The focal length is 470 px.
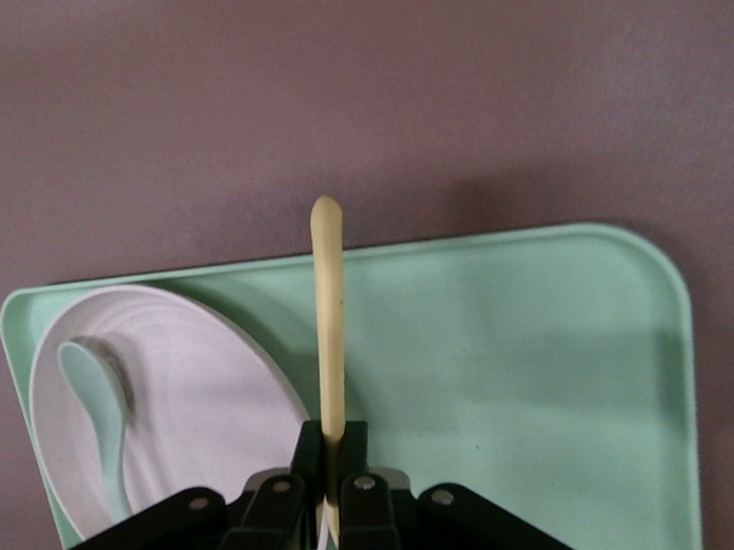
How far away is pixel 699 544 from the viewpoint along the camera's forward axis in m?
0.178

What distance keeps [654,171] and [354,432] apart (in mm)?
137

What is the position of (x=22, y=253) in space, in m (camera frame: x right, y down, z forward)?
(-0.221, -0.014, 0.299)

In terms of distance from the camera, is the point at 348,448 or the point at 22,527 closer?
the point at 348,448

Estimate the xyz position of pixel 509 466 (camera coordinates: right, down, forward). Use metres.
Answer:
(0.062, 0.084, 0.203)

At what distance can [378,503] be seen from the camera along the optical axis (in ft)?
0.360

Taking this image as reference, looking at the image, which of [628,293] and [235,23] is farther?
[235,23]

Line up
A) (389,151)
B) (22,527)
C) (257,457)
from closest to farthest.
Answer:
(389,151) → (257,457) → (22,527)

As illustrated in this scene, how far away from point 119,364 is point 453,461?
19.8 centimetres

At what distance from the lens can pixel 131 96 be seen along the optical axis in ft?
0.792

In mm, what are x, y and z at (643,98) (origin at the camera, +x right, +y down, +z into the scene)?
(95, -61, 161)

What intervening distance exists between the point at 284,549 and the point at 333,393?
0.193 ft

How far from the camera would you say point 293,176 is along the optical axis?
0.216 meters

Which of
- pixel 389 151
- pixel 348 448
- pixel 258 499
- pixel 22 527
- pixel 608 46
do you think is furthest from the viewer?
pixel 22 527

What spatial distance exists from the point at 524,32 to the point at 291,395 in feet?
0.591

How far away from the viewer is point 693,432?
0.171m

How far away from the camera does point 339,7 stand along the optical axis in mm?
193

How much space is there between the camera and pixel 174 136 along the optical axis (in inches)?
9.32

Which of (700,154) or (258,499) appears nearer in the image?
(258,499)

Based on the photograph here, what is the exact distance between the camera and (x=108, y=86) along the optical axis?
0.246 m

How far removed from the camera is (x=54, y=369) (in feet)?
0.915

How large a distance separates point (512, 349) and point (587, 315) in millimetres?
32

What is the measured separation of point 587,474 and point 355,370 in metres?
0.107
